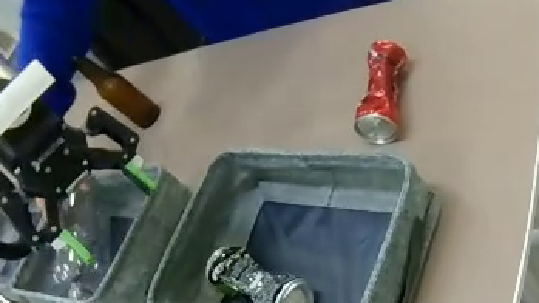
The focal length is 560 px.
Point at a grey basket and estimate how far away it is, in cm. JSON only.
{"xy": [241, 180], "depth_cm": 72.4}
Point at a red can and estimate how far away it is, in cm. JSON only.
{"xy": [379, 110], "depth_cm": 62.4}
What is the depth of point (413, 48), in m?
0.701
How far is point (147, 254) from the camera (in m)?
0.704
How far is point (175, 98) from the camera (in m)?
1.017
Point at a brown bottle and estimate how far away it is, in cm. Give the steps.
Location: (111, 85)
Edge pixels: (79, 61), (155, 120)
Span in the image = √((155 - 79)² + (120 - 61)²) = 96 px
Actual span ≈ 17.8 cm
Distance from the camera = focal length × actual span / span in the image = 560 × 17.8 / 96 = 103.8 cm
